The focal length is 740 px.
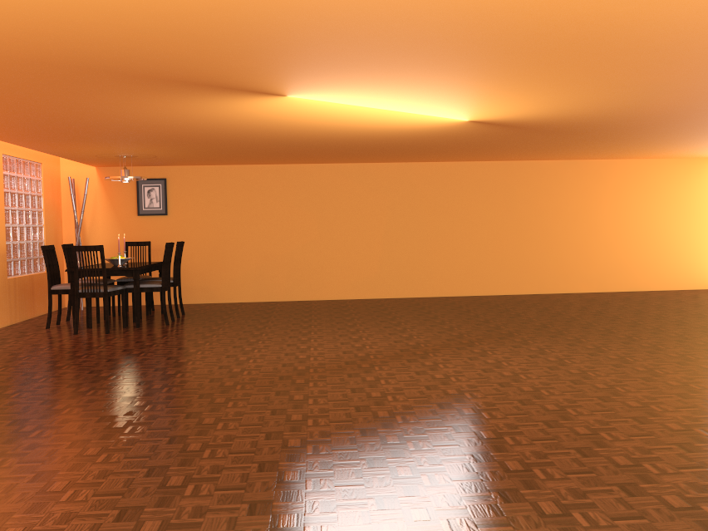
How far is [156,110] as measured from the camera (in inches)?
194

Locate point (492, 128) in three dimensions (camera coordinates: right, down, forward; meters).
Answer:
(1.16, -1.15, 6.13)

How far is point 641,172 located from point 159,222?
242 inches

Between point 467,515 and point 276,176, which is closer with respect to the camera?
point 467,515

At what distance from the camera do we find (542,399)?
3.82m

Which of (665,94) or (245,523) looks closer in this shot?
(245,523)

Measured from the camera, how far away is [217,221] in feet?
30.1

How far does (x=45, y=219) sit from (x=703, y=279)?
8.21m

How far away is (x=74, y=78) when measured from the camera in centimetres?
383

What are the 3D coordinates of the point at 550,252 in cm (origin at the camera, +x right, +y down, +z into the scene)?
(253, -17, 943)

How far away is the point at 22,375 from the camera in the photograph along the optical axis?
4835 mm

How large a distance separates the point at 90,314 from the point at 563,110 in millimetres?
4690

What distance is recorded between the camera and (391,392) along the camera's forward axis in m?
4.06

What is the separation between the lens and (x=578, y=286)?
9.47m

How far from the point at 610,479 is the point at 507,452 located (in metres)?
0.45

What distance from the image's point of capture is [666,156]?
9.17 m

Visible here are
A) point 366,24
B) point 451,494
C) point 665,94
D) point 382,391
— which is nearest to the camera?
point 451,494

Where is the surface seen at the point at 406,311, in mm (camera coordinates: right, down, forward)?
(567, 490, 7899)

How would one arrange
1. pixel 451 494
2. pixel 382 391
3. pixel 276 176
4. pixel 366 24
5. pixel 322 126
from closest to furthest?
pixel 451 494 < pixel 366 24 < pixel 382 391 < pixel 322 126 < pixel 276 176

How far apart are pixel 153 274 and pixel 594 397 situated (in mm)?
6562

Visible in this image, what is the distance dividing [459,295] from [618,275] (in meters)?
2.11

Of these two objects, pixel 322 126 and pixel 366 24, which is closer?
pixel 366 24

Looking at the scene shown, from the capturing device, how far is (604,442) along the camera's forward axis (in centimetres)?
305
